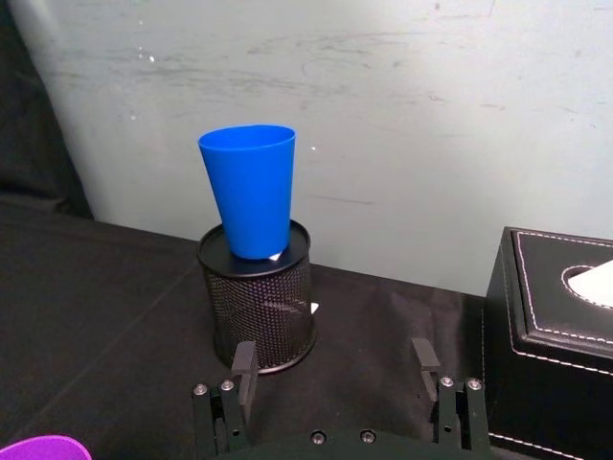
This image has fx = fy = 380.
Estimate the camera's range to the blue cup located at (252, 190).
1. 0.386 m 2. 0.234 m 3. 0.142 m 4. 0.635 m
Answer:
2
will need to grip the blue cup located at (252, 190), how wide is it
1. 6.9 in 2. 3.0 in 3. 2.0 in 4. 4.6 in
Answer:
3
